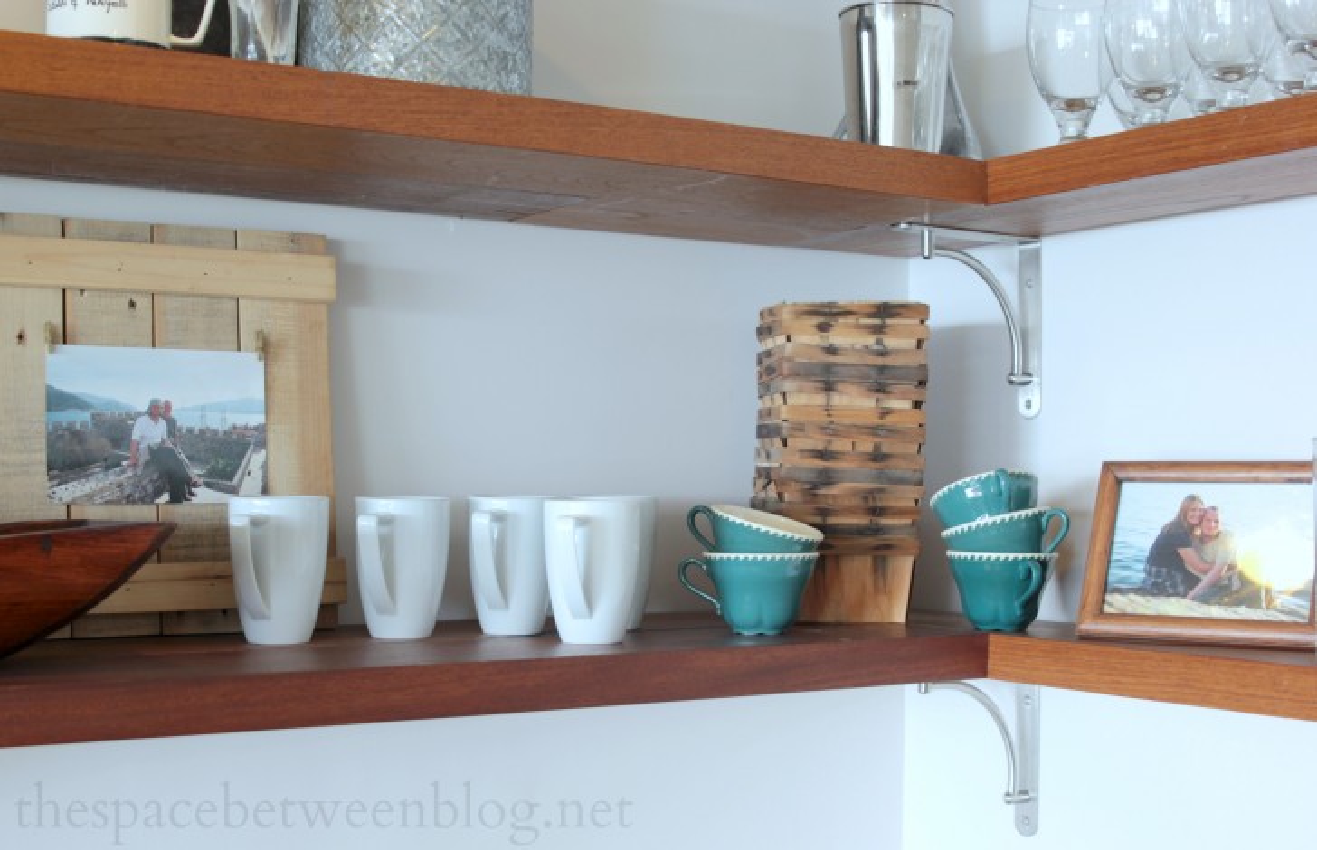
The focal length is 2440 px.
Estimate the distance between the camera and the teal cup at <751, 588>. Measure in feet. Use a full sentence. In this image, the depth of the teal cup at <751, 588> is roughly 6.6 ft.
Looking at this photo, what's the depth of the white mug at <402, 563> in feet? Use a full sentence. The distance between the lens and the white mug at <402, 563> is 6.3 ft.
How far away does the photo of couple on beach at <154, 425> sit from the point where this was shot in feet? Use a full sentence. By my estimate, the photo of couple on beach at <154, 425> is 6.4 ft from the camera.
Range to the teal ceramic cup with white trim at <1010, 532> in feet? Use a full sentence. From the lens, the teal ceramic cup with white trim at <1010, 532> is about 6.7 ft away.
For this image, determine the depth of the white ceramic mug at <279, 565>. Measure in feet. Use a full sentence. The white ceramic mug at <279, 565> has a depth from the camera of 6.1 ft.
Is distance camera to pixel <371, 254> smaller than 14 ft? yes
